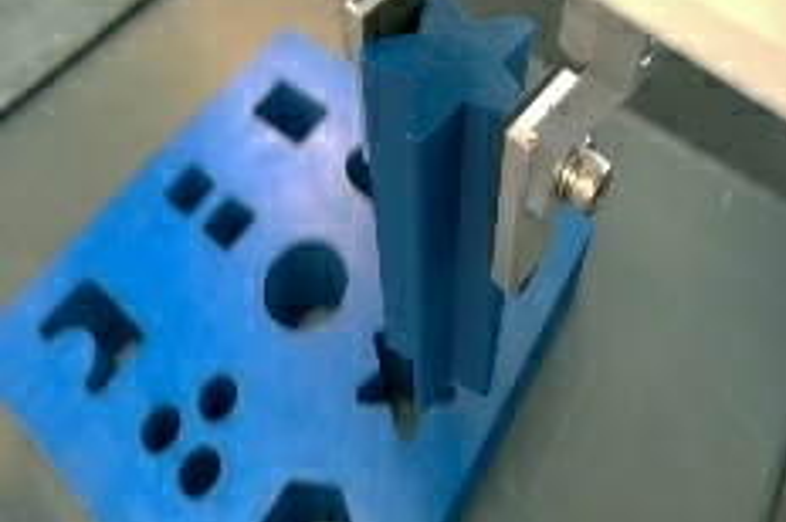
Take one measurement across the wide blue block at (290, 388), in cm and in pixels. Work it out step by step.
True size ≈ 23.1 cm
Opposite edges: (73, 243), (462, 503)
Size in pixels = √((462 - 73)² + (503 - 243)²) = 468 px
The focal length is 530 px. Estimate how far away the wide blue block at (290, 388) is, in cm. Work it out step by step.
Depth = focal length × true size / size in pixels = 530 × 23.1 / 468 = 26.2 cm
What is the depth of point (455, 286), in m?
0.155
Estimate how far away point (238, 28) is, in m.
0.435
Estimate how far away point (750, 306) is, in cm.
31.3
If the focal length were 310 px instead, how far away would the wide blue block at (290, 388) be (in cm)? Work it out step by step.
Depth = focal length × true size / size in pixels = 310 × 23.1 / 468 = 15.3 cm
